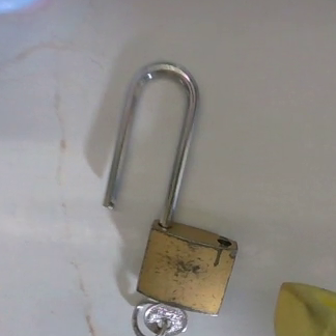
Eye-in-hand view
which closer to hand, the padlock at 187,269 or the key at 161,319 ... The padlock
